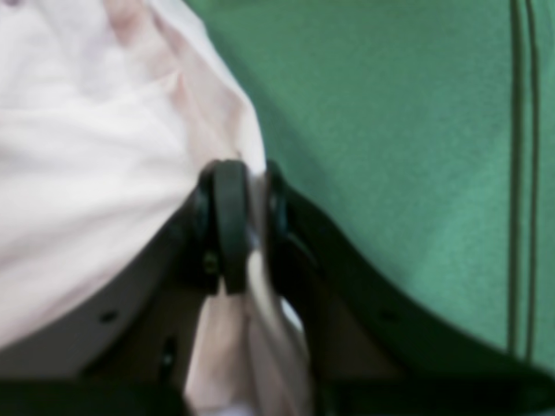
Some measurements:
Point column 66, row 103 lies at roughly 0.114 metres from the camera.
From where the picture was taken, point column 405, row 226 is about 0.125 metres away.
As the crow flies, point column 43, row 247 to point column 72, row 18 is 0.090 metres.
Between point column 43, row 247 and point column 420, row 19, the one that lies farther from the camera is point column 420, row 19.
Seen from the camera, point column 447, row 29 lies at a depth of 0.138 metres.
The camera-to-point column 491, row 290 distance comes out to 0.124 metres.
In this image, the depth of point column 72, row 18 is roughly 0.118 metres.
